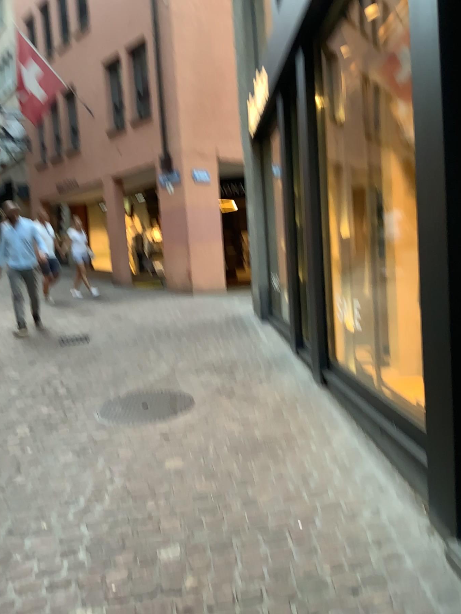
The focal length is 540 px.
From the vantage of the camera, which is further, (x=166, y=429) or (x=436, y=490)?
(x=166, y=429)

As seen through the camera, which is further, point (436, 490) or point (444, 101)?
point (436, 490)

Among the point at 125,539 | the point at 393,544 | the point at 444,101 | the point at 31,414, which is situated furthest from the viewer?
the point at 31,414

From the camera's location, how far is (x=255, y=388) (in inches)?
162

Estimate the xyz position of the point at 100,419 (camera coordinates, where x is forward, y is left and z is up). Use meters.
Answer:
(3.74, 0.90, -0.77)

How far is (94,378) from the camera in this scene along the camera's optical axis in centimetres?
479

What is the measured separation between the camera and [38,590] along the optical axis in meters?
1.99

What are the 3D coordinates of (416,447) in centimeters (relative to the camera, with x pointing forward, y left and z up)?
(236, -80, -61)

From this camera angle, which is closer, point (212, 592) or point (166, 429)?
point (212, 592)

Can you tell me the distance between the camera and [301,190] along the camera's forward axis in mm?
4042

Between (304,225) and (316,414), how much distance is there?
142cm

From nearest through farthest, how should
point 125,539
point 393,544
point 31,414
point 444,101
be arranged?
point 444,101
point 393,544
point 125,539
point 31,414

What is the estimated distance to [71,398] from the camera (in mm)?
4256

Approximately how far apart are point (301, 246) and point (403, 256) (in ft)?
2.47

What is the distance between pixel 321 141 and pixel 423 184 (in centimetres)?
222

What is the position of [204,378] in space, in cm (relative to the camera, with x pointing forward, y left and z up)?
(450, 22, -59)

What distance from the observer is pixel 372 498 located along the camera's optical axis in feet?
7.85

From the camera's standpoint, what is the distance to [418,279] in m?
2.01

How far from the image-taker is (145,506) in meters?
2.52

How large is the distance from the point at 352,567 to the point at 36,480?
174 cm

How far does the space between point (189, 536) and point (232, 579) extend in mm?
342

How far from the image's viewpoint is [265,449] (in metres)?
3.01

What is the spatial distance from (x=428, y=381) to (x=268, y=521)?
0.89m
